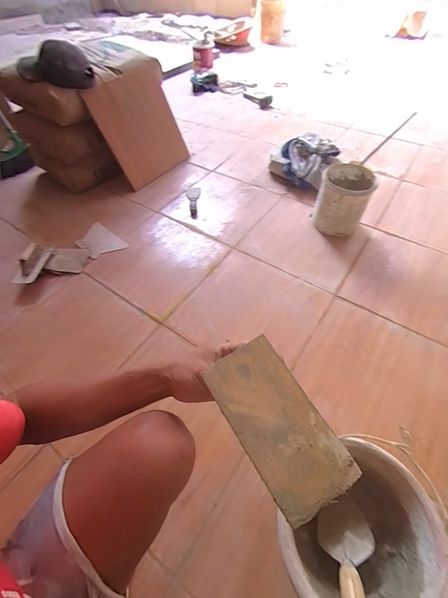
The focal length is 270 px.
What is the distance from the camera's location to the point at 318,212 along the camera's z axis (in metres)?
0.985

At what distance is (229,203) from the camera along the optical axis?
3.750 ft

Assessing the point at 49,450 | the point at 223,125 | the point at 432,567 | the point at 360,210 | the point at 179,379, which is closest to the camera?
the point at 179,379

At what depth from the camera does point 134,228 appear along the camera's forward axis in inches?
42.37

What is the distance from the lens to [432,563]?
1.332 feet

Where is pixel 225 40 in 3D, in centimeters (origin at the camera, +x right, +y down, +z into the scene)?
(1.3, -192.9, 201.8)

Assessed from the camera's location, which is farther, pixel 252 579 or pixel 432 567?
pixel 252 579

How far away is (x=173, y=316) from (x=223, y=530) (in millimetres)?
525

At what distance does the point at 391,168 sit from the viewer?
1.246m

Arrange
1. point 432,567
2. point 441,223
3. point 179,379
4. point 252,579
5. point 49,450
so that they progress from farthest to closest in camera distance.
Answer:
point 441,223 → point 49,450 → point 252,579 → point 432,567 → point 179,379

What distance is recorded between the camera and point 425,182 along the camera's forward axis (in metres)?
1.180

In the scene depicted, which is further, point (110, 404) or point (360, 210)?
point (360, 210)

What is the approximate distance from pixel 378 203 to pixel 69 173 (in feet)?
4.338

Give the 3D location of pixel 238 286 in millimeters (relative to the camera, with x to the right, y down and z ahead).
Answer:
(48, -42, 888)

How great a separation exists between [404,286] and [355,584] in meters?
0.768

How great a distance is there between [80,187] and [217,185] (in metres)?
0.641

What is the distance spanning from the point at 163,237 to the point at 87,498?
876mm

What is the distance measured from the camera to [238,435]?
0.283 m

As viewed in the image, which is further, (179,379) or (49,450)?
(49,450)

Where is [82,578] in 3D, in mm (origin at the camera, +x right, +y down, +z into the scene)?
(-151, 297, 288)

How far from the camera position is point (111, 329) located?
807 millimetres

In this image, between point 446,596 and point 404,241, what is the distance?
3.057ft

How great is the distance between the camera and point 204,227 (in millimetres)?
1072
